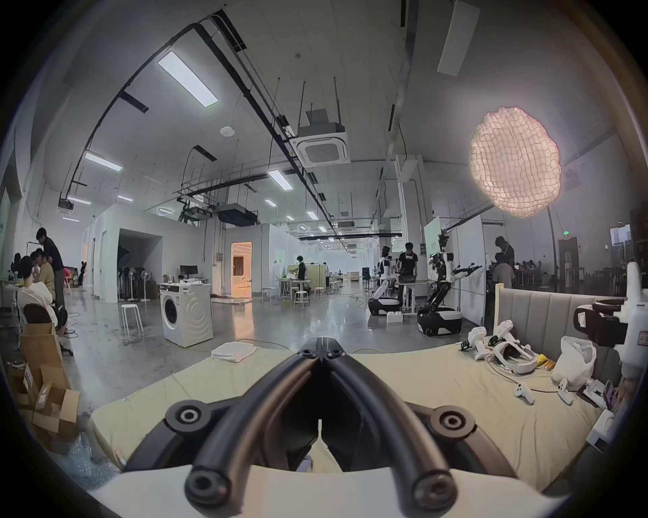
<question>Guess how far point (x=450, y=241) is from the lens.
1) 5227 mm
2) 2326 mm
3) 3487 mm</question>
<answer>3)</answer>
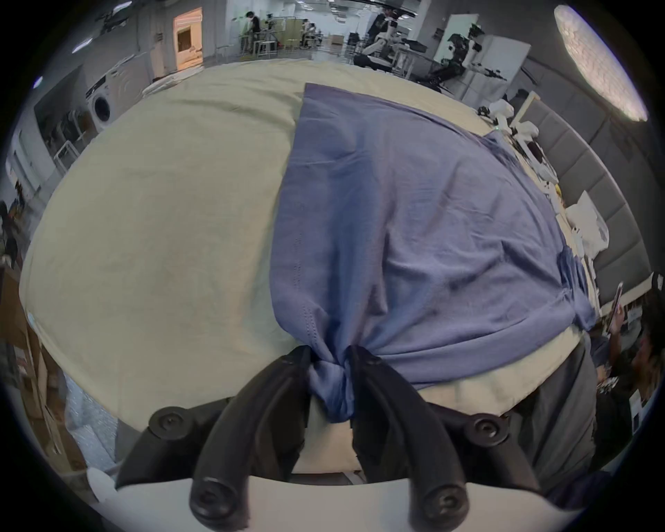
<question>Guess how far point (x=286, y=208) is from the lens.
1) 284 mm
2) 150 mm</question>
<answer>2)</answer>
